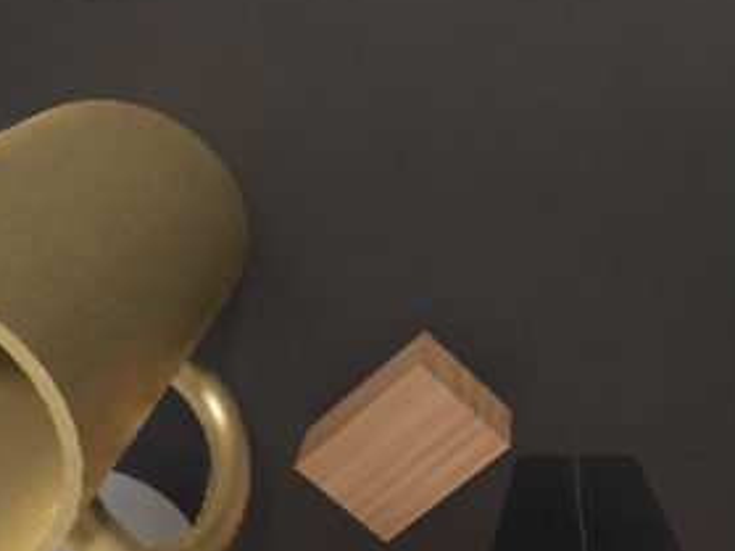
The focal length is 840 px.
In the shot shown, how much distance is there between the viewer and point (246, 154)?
0.770 ft

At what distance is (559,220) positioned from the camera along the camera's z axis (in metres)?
0.229

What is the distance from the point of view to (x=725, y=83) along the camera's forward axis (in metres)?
0.206

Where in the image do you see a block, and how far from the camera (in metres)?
(404,438), 0.244 metres

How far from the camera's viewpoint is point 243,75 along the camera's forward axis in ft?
0.740
